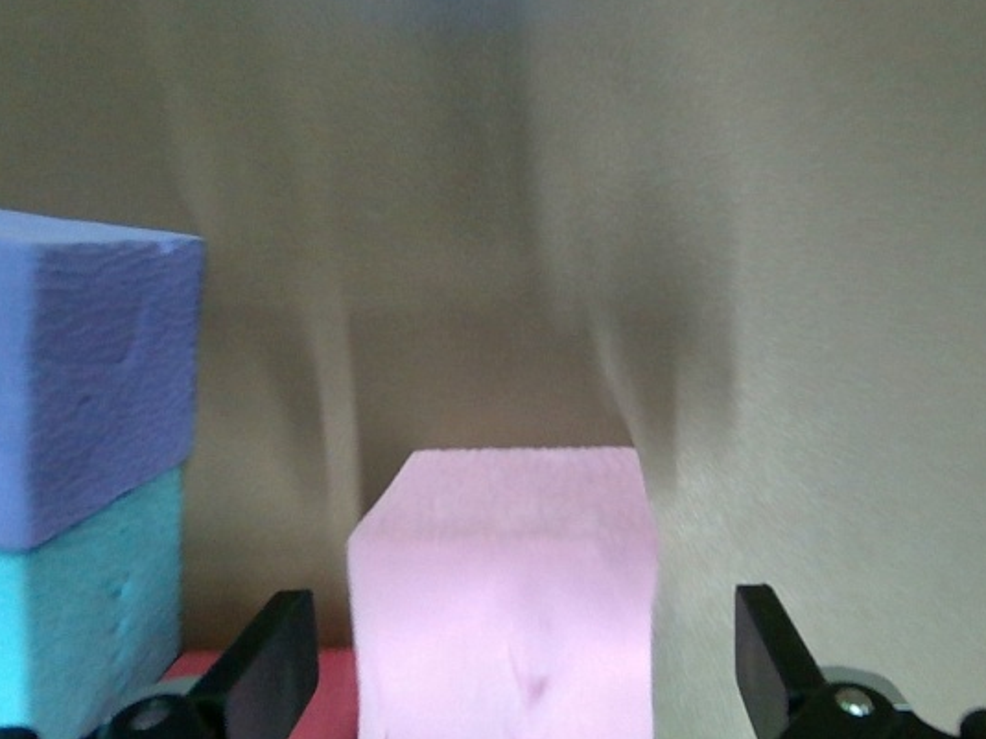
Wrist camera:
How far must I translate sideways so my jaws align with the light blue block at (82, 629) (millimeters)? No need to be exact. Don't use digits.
Left ninety-six millimetres

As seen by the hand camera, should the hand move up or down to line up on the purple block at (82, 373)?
Up

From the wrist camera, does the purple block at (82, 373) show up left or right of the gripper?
Left

